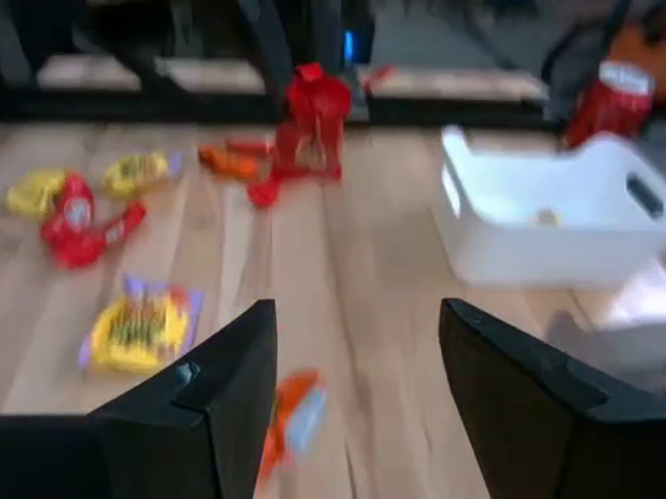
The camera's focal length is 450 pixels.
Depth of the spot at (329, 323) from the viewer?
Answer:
Approx. 36.0 cm.
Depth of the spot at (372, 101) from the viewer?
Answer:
Approx. 59.9 cm.
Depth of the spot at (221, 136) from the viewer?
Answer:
Approx. 54.4 cm.
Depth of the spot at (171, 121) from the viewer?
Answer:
Approx. 55.2 cm.
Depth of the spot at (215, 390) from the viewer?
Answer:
Approx. 6.3 cm.
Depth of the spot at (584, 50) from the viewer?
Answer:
Approx. 297.2 cm.
